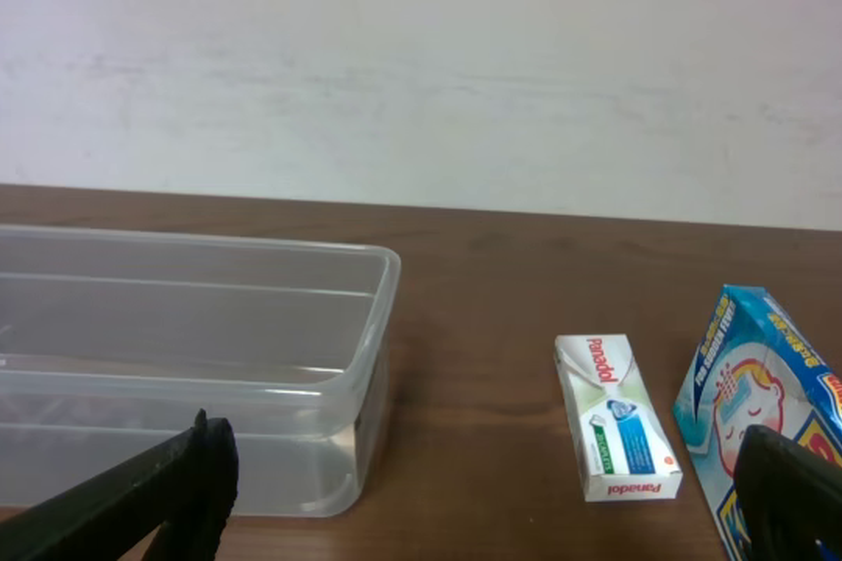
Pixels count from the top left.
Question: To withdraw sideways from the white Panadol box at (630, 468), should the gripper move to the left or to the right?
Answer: Left

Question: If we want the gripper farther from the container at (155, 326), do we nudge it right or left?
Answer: Right

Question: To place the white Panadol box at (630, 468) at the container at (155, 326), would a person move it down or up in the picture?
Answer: Up

